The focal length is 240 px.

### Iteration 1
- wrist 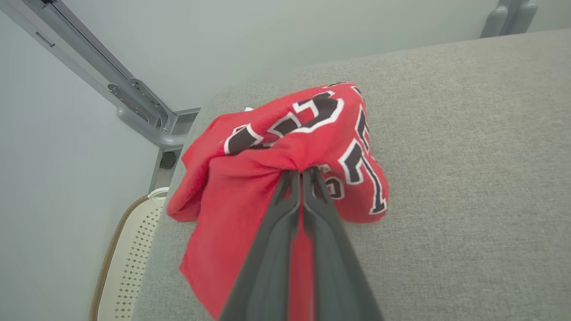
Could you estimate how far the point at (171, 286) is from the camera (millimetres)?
237

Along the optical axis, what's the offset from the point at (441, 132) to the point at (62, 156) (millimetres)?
239


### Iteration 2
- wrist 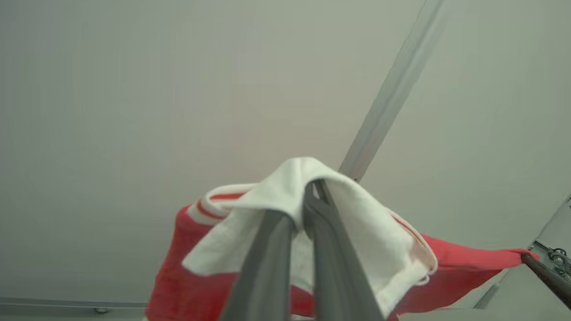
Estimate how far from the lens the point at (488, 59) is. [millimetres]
556

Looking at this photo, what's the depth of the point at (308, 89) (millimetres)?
453

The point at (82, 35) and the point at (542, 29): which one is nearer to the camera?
point at (82, 35)

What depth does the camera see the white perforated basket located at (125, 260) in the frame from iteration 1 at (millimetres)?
534

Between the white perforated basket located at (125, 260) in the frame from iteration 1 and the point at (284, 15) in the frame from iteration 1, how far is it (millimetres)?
669

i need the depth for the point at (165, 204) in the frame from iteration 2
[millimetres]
457

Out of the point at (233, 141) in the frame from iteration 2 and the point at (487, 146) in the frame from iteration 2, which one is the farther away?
point at (487, 146) in the frame from iteration 2

